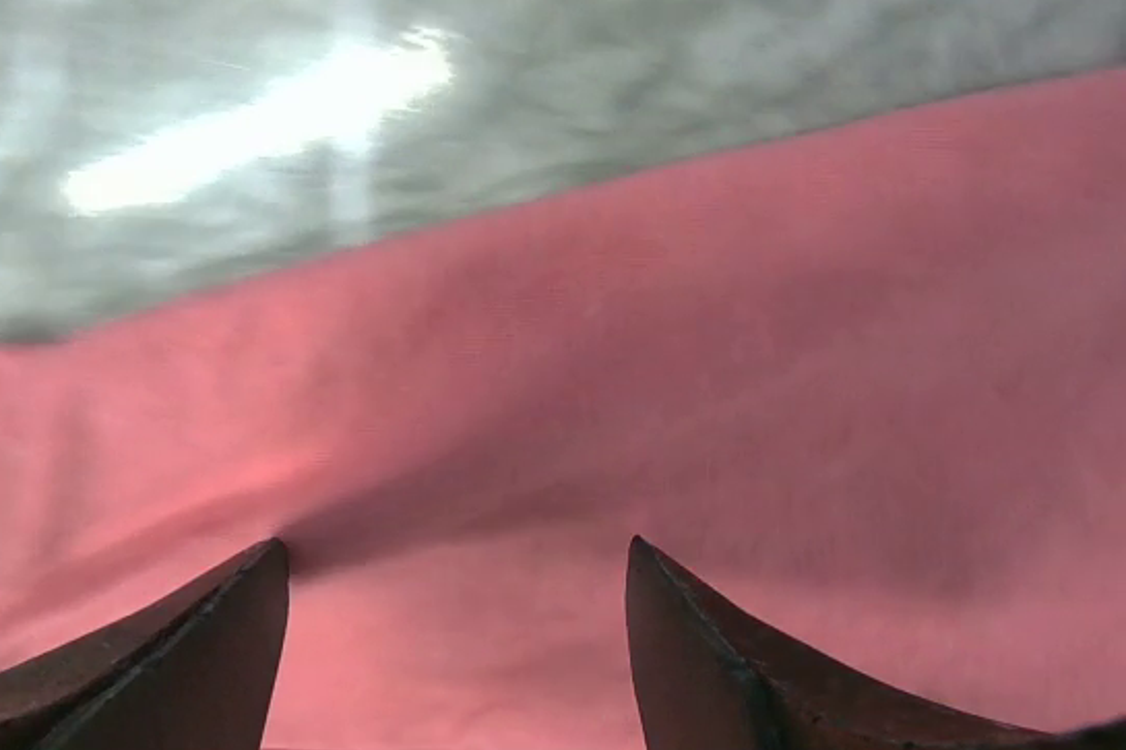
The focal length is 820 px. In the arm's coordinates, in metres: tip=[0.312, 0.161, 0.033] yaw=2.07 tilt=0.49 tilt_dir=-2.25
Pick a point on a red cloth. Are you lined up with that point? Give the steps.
Red cloth: at (821, 362)
Spot straight below the gripper: (471, 522)
Error right in the picture ≈ 0.062 m
Error up in the picture ≈ 0.036 m
Picture right, in the arm's axes = (cos(yaw), sin(yaw)) = (cos(2.07), sin(2.07)) = (-0.479, 0.878)
Picture up, in the arm's axes = (-sin(yaw), cos(yaw)) = (-0.878, -0.479)
Move = error right × picture right + error up × picture up = 0.062 × (-0.479, 0.878) + 0.036 × (-0.878, -0.479) = (-0.061, 0.037) m
Target = tip + move = (0.312, 0.161) + (-0.061, 0.037) = (0.251, 0.198) m
Distance to move = √((-0.061)² + 0.037²) = 0.071 m
Lined up (within 0.02 m)? 0.071 ≥ 0.02, so no
